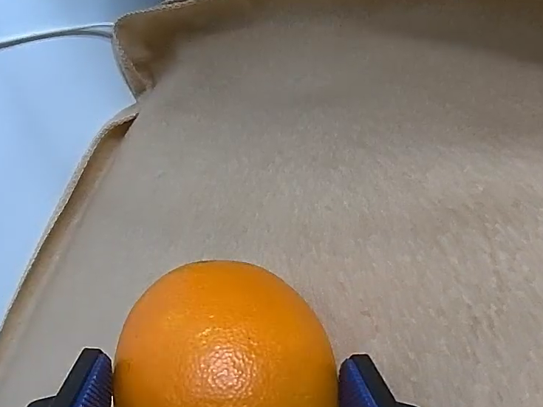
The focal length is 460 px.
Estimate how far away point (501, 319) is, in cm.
10.9
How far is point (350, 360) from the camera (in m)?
0.110
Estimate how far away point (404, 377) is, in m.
0.123
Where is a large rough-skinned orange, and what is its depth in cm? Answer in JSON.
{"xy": [223, 360], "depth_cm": 10.4}
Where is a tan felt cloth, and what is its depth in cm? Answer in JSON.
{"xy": [539, 200], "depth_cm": 11.0}
